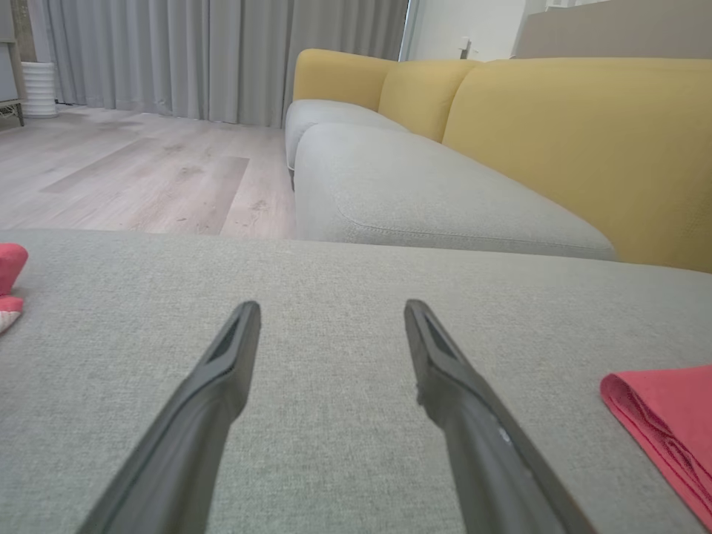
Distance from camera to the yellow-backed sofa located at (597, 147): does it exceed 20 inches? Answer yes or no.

Yes.

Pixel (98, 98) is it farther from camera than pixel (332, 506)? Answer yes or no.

Yes.

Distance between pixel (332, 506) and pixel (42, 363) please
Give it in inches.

6.7 inches.

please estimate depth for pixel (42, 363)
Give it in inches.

7.0 inches.

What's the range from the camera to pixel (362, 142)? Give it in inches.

42.2 inches.

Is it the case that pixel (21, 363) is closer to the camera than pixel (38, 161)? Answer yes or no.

Yes.

